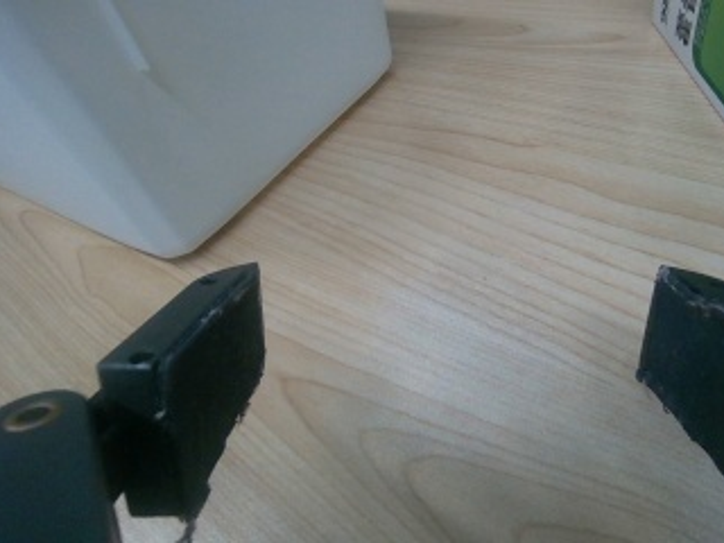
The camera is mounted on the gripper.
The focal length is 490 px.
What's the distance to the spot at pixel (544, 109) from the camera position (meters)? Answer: 0.205 m
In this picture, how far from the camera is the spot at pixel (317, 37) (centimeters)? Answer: 20.3 cm
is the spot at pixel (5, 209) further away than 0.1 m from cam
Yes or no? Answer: yes
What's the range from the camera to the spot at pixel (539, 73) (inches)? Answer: 8.9 in
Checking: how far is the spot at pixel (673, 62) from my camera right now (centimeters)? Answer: 20.5 cm
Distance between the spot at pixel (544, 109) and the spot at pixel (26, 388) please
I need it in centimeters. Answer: 22.1 cm
